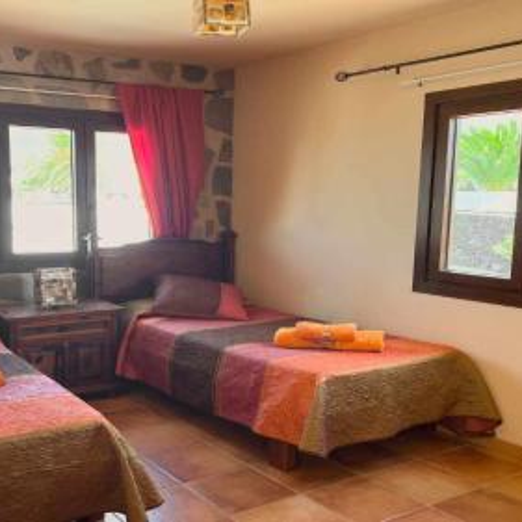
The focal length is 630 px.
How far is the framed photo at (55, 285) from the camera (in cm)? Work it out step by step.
Edge pixels: (34, 288), (77, 288)
Real span ≈ 26.4 cm
Span in the image = 77 - 34 = 43 px
Depth = focal length × real span / span in the image = 630 × 26.4 / 43 = 386.8 cm
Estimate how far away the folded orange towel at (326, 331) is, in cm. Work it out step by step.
Edge pixels: (294, 327), (357, 330)
Real span ≈ 32.6 cm
Span in the image = √((357 - 294)² + (330 - 327)²) = 63 px
Depth = focal length × real span / span in the image = 630 × 32.6 / 63 = 326.0 cm
